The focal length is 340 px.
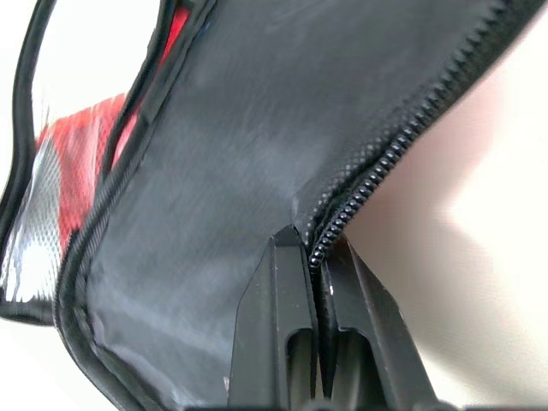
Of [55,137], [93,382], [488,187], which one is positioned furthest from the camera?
[55,137]

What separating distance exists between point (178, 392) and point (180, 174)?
0.08 m

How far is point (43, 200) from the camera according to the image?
7.00 inches

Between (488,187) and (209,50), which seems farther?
(209,50)

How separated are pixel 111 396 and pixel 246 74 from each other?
0.14 metres

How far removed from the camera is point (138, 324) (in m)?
0.13

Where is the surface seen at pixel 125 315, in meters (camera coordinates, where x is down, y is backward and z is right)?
(0.045, -0.136, -0.058)

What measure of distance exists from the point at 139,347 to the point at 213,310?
46 millimetres

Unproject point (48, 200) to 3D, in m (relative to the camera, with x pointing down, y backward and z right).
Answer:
(-0.002, -0.175, -0.116)

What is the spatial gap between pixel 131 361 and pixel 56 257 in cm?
6.5

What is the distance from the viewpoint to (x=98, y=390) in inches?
5.62

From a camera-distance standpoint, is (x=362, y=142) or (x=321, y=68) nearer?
(x=362, y=142)

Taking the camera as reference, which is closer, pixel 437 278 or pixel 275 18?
pixel 437 278

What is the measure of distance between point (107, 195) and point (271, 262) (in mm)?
102

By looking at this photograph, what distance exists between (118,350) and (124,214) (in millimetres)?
58

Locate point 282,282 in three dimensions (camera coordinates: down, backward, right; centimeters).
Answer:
(1.5, -6.7, 0.2)

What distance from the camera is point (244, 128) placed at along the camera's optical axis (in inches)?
4.53

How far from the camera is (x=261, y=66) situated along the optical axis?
115 millimetres

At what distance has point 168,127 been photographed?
0.439 feet

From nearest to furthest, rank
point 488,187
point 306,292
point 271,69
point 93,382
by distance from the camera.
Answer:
point 306,292 < point 488,187 < point 271,69 < point 93,382

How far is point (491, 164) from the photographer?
0.294 feet

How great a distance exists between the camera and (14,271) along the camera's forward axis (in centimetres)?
18.5

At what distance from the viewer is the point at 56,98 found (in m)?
0.19
